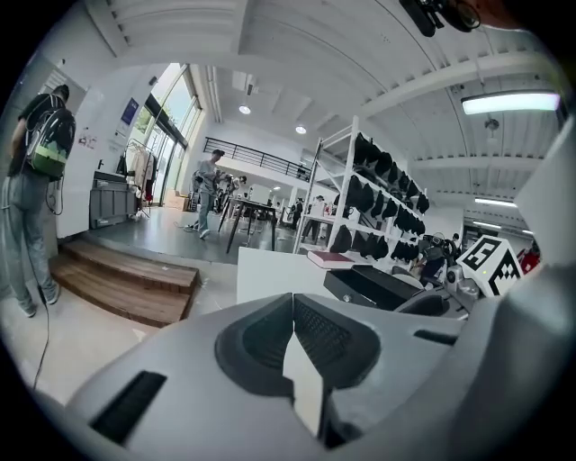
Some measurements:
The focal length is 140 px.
The z-distance from the camera to the spot at pixel 262,239 is 2.88 meters.
The range offset of the spot at pixel 287,145 beyond the spot at pixel 239,235 is 3.49 meters.
The spot at pixel 273,125 lies at roughly 5.55 meters from the camera.
Between the spot at pixel 171,184 and the spot at pixel 239,235, the distance is 3.92 meters.
Measured in 3D, the distance from the spot at pixel 191,134 to the spot at pixel 273,125 is 3.65 meters.
Measured from the camera, the spot at pixel 172,184 is 4.01 meters away.
